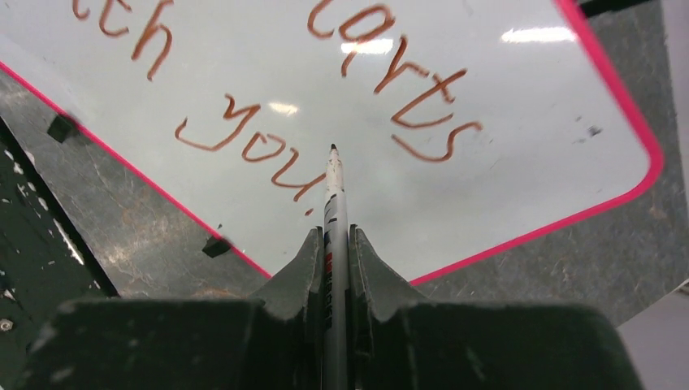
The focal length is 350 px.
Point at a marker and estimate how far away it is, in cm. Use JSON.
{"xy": [335, 236], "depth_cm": 12.6}
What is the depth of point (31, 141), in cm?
29.2
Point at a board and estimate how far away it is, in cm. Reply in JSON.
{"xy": [462, 93], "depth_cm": 19.2}
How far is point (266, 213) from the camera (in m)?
0.285
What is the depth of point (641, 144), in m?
0.185
